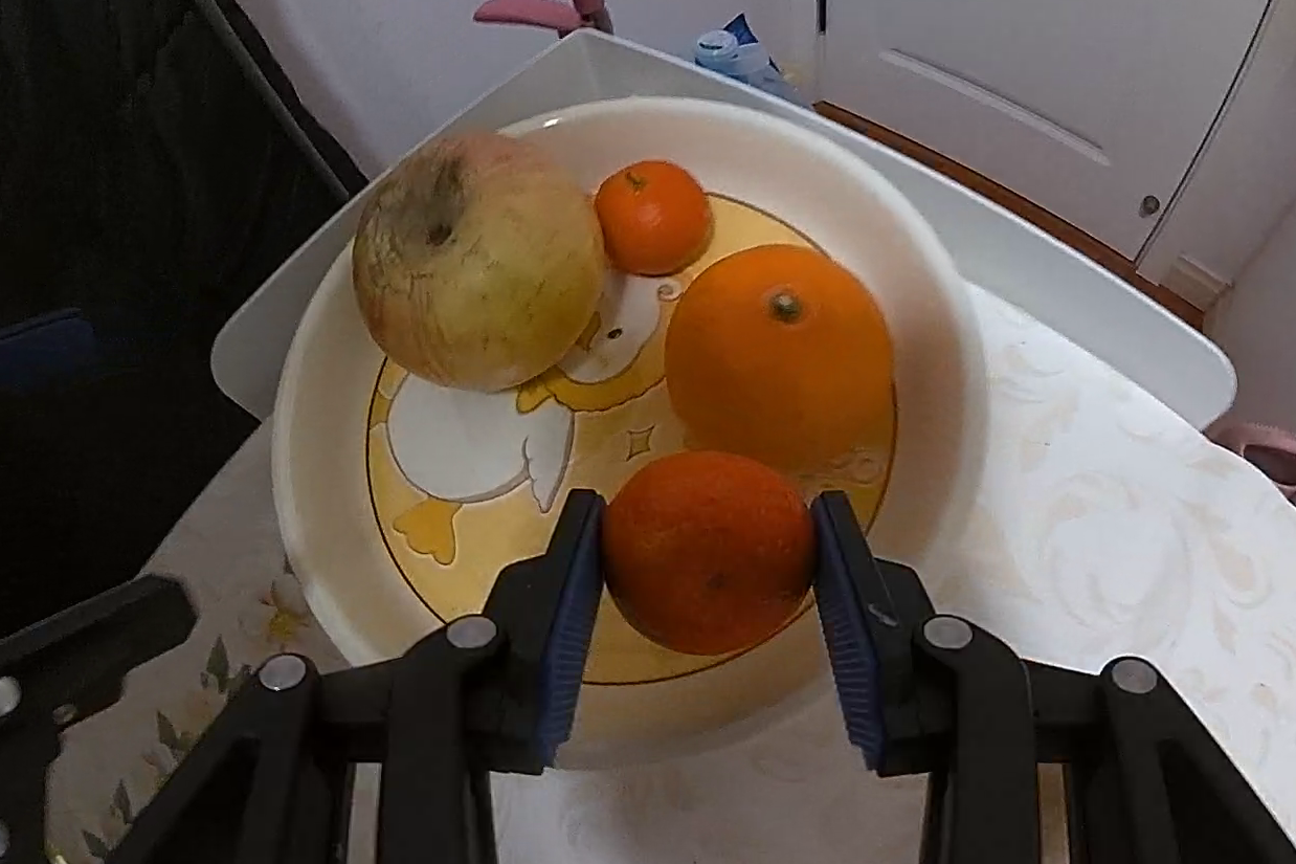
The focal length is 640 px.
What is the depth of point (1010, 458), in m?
0.17
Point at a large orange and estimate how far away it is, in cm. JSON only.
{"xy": [782, 357], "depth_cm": 13.5}
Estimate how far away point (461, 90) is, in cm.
69.3
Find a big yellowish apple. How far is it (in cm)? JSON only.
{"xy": [476, 263], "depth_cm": 13.7}
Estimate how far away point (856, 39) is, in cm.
112.7
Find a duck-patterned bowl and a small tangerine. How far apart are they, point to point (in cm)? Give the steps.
Duck-patterned bowl: at (921, 263), depth ≈ 16.3 cm
Small tangerine: at (651, 216), depth ≈ 18.0 cm
Difference across the image ≈ 7.4 cm
Depth difference = 18.0 − 16.3 = 1.7 cm
Distance = √(difference across the image² + depth difference²) = √(7.4² + 1.7²) = 7.6 cm
